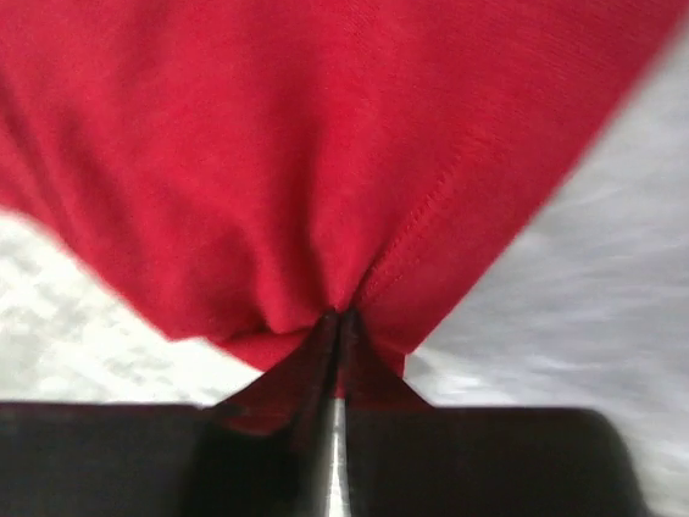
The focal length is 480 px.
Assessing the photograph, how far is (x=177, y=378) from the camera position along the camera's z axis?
0.220 metres

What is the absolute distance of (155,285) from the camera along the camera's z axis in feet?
0.564

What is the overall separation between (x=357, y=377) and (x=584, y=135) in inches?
2.64

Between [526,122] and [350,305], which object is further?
[350,305]

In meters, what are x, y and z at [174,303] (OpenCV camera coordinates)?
(-0.061, 0.016, 0.173)

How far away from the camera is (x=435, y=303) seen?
13.6cm

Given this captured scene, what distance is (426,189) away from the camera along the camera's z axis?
0.117m

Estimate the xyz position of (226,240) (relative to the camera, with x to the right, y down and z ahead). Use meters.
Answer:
(-0.036, -0.005, 0.149)

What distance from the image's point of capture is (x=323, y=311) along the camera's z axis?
15.4cm

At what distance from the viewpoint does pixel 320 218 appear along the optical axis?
0.131 metres

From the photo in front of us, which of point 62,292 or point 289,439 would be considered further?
point 62,292

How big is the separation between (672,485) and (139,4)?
211 millimetres

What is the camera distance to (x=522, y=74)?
0.094m

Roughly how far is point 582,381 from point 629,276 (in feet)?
0.139

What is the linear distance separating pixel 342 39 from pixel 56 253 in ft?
0.470

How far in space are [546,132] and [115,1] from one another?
99mm

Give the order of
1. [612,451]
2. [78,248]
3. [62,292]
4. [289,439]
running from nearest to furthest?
[612,451] → [289,439] → [78,248] → [62,292]

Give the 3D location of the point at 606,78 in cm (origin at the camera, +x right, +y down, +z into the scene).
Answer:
(5.0, -3.4, 8.9)

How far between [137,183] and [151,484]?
13.2 centimetres

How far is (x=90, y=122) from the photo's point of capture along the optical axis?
0.137 meters

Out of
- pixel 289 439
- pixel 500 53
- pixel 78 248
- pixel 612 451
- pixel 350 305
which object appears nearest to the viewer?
pixel 612 451

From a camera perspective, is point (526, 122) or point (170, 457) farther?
point (526, 122)

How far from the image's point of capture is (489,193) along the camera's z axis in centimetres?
11.2
